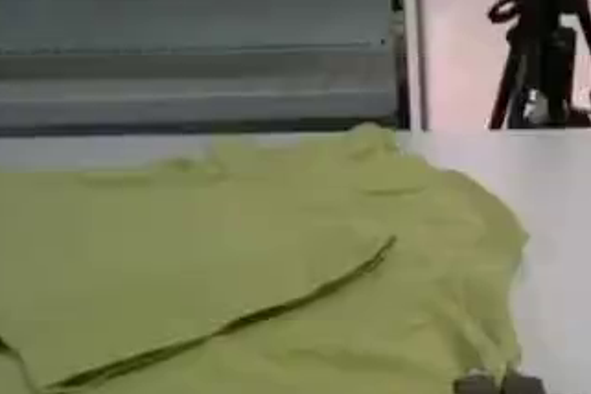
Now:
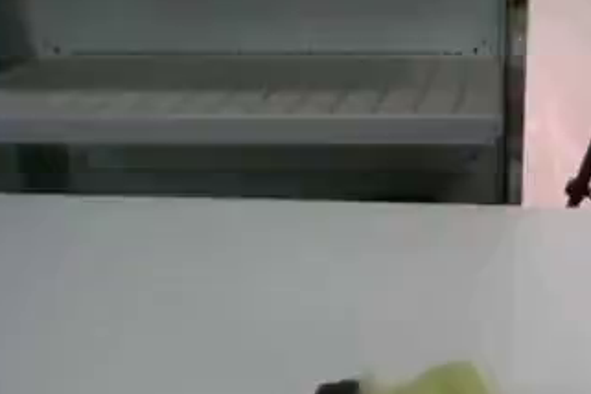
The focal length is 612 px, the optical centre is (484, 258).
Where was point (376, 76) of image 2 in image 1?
[288, 64]
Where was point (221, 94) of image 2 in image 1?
[144, 82]
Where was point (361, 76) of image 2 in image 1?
[275, 64]
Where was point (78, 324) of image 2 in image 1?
[29, 202]
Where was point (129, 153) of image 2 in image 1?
hidden
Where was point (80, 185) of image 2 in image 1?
hidden
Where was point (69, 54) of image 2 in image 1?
out of view
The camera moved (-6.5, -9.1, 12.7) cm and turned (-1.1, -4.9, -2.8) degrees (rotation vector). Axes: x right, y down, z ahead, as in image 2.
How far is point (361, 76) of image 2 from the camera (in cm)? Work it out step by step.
In image 1: (275, 64)
Lens distortion: small
Without the rotation = (275, 64) rotated by (1.1, 4.9, 2.8) degrees = (341, 47)
Shift in y = 47 - 76 = -29 px
Pixels from centre = 47 - 258 = -211 px
Depth = (focal length × move down - pixels from centre × move ahead) / shift = (612 × (-9.1) - (-211) × 12.7) / (-29) = (-5569.2 - (-2679.7)) / (-29) = -2889.5 / (-29) = 99.6 cm
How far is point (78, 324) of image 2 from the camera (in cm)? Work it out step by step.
In image 1: (29, 202)
Lens distortion: too large to triangulate
Depth by eye ≈ 29.4 cm
